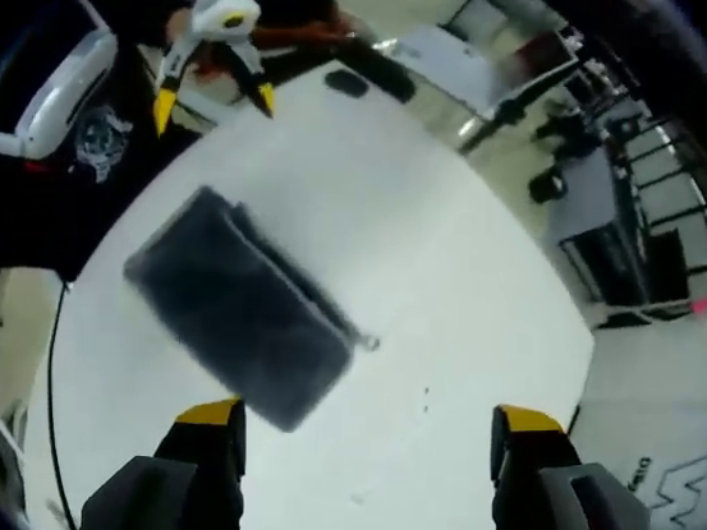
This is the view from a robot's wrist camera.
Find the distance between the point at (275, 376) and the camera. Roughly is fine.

32 cm

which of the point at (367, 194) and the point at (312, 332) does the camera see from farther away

The point at (367, 194)

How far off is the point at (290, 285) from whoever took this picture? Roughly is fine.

36 cm

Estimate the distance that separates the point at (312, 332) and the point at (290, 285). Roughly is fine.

7 cm

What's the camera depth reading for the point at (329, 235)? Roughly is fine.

42 cm

